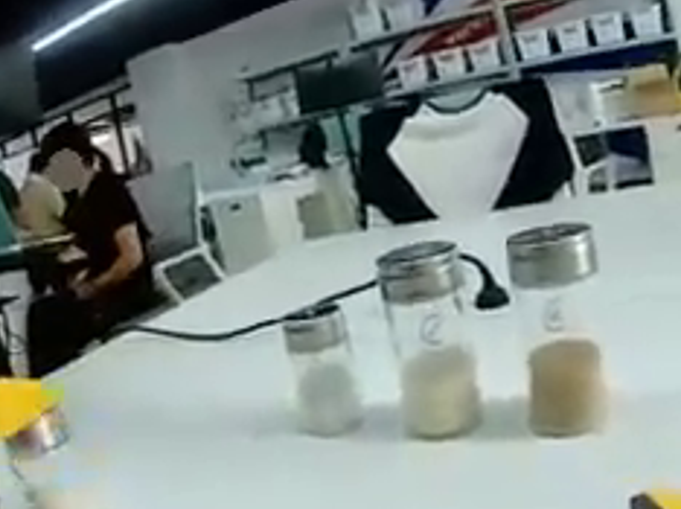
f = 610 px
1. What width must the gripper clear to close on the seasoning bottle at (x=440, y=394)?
Approx. 4.6 cm.
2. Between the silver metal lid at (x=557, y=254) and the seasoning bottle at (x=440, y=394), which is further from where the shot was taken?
The seasoning bottle.
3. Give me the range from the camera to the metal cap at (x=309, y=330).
Approx. 41.4 cm.
